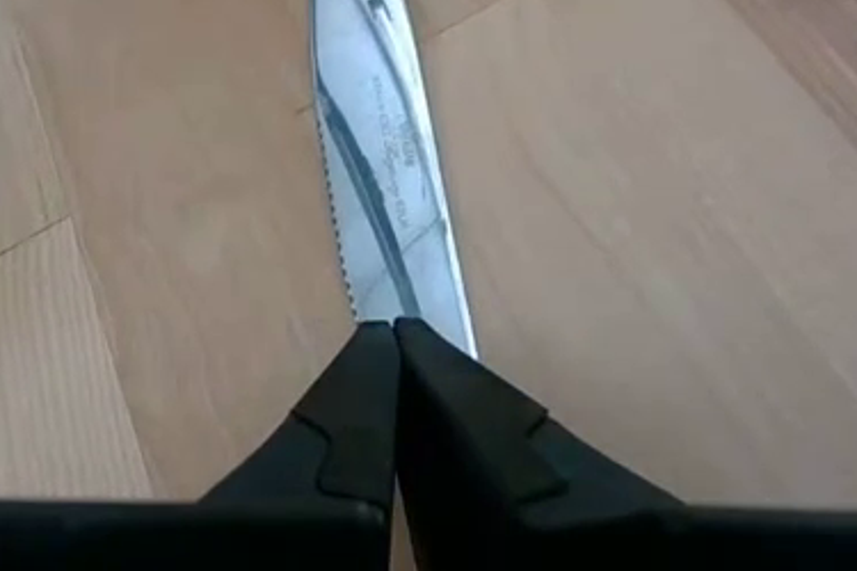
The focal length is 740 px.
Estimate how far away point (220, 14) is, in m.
0.145
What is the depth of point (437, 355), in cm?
9.0
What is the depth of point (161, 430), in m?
0.119
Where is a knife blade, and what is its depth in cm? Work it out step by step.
Pixel: (375, 126)
Edge pixels: (317, 94), (420, 73)
Apparent size = sqrt((420 - 317)^2 + (94 - 73)^2) = 105 px
Real size: about 1.8 cm
Depth = focal length * real size / apparent size = 740 * 1.8 / 105 = 12.7 cm
